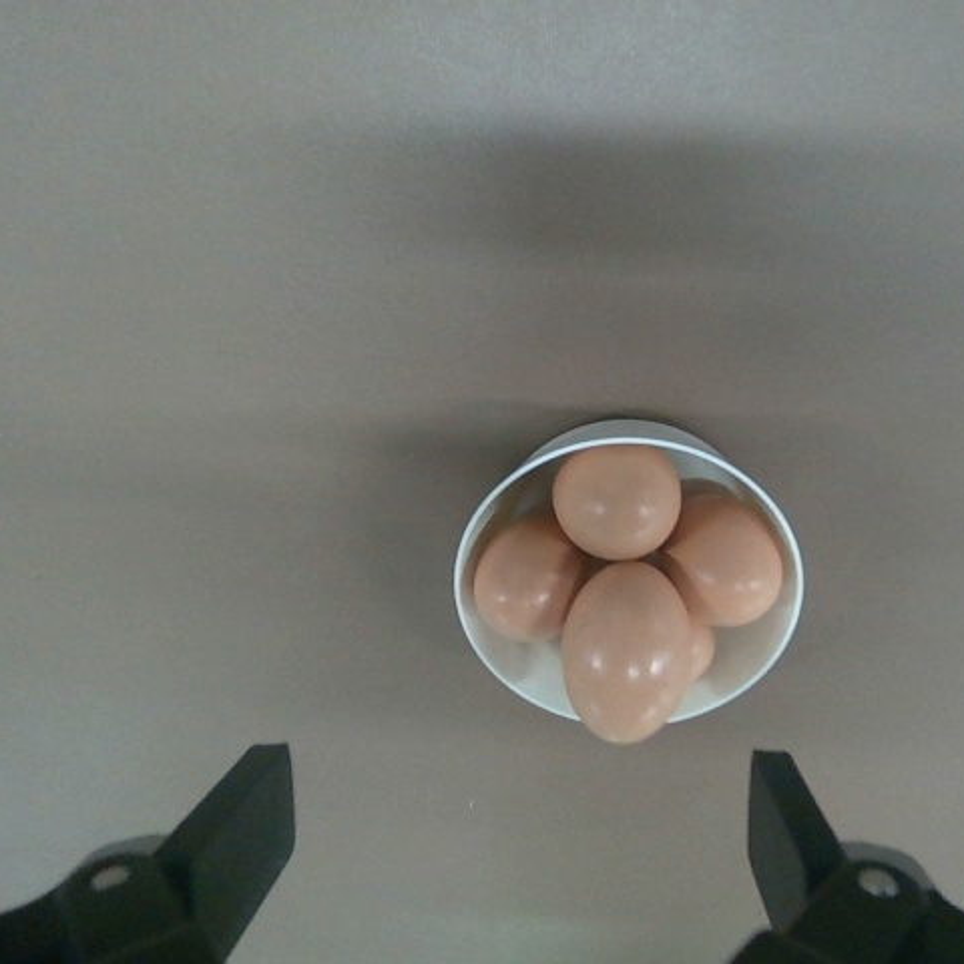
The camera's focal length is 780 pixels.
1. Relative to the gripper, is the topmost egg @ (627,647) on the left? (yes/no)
no
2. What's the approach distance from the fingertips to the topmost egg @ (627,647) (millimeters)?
77 mm
